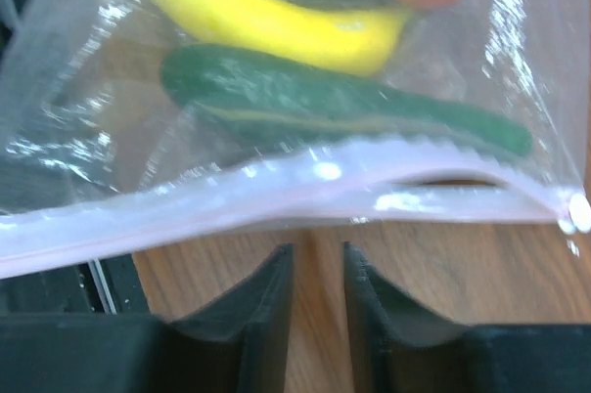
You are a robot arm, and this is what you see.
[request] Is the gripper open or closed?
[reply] The gripper looks slightly open, with a narrow gap between its fingertips.
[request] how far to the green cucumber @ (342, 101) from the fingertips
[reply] 86 millimeters.
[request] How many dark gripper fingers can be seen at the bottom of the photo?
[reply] Two dark gripper fingers can be seen.
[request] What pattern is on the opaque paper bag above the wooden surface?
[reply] The bag is not opaque paper; it is clear, see-through plastic.
